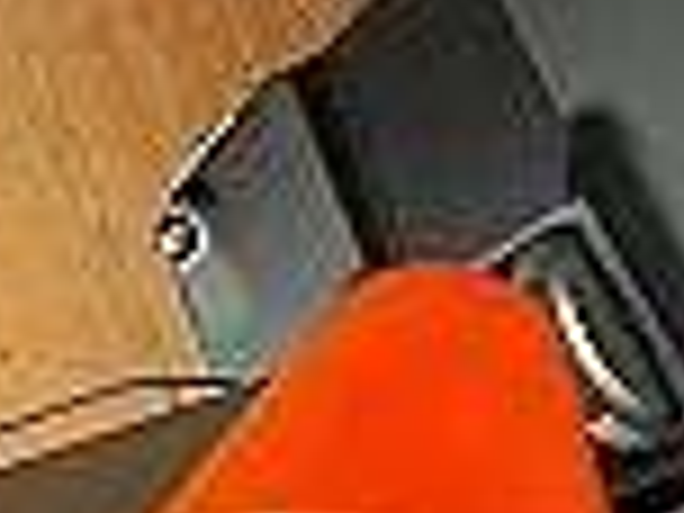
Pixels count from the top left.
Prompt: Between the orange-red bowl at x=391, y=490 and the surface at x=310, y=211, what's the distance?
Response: 53.1 centimeters.

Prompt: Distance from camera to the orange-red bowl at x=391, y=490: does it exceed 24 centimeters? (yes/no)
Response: No.

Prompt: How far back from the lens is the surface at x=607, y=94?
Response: 44.0 centimeters.

